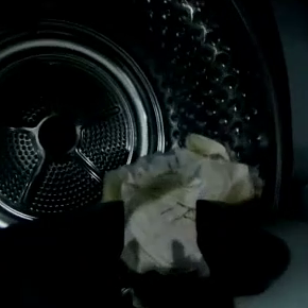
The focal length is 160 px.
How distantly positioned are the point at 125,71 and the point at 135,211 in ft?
1.183

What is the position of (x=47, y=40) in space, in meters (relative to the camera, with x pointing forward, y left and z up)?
(0.285, 0.263, 0.261)

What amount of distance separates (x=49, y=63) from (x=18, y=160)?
247mm

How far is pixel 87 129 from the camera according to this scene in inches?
15.43

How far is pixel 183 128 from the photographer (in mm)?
437

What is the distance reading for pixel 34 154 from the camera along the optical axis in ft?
1.064

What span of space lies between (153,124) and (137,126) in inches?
1.90

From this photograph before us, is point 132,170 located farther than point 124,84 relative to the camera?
No

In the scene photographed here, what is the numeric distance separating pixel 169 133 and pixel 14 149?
407 mm

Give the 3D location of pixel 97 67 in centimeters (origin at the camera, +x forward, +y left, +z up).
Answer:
(37.6, 15.5, 22.7)

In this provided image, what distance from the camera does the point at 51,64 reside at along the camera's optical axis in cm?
32.2

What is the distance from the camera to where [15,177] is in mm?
303

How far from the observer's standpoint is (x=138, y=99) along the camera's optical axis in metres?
0.443

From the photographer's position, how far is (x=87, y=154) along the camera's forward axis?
0.396m

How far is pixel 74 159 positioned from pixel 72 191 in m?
0.079

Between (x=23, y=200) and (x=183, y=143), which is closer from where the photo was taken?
(x=23, y=200)

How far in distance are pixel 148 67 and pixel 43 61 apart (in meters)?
0.277

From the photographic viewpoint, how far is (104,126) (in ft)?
1.369

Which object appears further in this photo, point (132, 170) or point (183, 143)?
point (183, 143)

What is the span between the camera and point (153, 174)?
31.0 centimetres

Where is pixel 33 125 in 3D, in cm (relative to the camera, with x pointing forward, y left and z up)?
(31.8, 27.9, 5.5)
